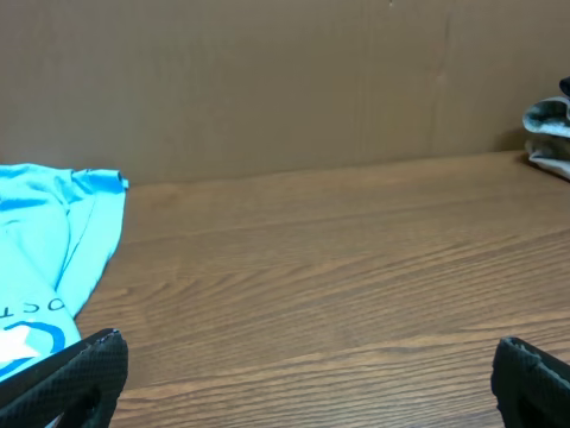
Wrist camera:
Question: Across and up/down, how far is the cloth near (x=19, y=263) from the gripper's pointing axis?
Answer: It's 284 mm left and 133 mm down in the gripper's frame.

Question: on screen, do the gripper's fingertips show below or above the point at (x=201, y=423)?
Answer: In the image, the gripper's fingertips are above the point at (x=201, y=423).

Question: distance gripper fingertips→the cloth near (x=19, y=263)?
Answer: That's about 395 mm.

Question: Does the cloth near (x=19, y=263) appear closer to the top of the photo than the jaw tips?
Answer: Yes.

